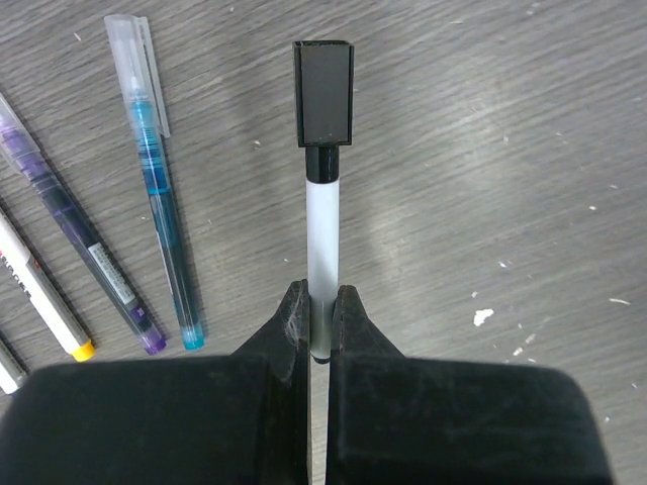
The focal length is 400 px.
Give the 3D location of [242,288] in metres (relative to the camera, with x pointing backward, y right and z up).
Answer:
(-0.185, -0.038, -0.021)

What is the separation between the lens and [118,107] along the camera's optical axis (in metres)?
0.16

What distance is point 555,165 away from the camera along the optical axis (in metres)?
0.17

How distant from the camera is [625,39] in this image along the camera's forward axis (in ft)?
0.49

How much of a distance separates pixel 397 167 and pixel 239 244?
0.08 meters

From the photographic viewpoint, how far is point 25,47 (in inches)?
5.99

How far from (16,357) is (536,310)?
25.8cm

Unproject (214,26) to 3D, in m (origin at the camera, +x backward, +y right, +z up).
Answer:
(-0.149, -0.042, 0.083)

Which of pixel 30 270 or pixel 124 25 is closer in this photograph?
pixel 124 25

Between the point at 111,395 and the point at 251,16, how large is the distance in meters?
0.15

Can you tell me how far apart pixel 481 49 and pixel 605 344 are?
0.15 metres

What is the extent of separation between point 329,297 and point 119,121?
4.52 inches

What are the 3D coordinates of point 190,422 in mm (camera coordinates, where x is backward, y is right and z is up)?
(-36, -12, -17)

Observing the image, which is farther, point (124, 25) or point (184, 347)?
point (184, 347)

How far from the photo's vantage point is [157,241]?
0.18 m

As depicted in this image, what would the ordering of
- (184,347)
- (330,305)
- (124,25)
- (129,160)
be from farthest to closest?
1. (184,347)
2. (129,160)
3. (124,25)
4. (330,305)

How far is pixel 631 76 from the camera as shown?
0.15 metres

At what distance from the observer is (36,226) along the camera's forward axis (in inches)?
6.91

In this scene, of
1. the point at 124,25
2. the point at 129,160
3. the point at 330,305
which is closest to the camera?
the point at 330,305

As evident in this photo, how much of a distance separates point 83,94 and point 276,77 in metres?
0.08

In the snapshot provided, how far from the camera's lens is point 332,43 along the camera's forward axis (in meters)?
0.08

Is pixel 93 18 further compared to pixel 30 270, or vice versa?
pixel 30 270

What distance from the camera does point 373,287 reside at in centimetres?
18.4
